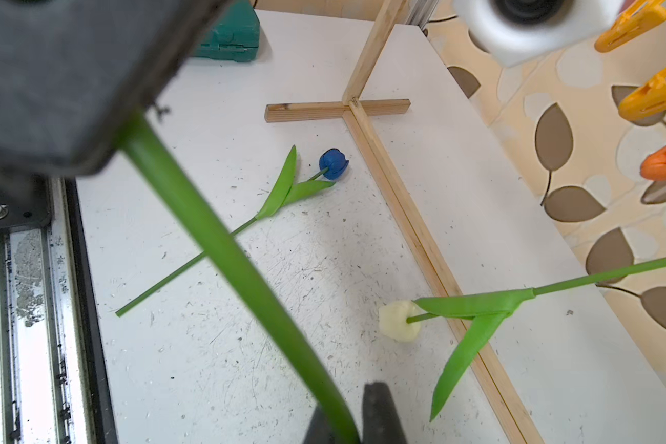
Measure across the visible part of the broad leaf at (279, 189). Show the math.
Physical span ≈ 8.7 cm
Edge pixels: (265, 216), (296, 159)
Span in pixels = √((296 − 265)² + (216 − 159)²) = 65 px
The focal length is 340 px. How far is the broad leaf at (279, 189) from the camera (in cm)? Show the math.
Depth = focal length × physical span ÷ span in pixels = 340 × 8.7 ÷ 65 = 45.5 cm
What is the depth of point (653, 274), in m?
0.53
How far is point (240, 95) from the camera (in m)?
0.52
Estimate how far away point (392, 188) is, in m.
0.52
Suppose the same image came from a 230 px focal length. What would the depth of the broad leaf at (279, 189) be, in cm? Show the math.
Depth = focal length × physical span ÷ span in pixels = 230 × 8.7 ÷ 65 = 30.8 cm
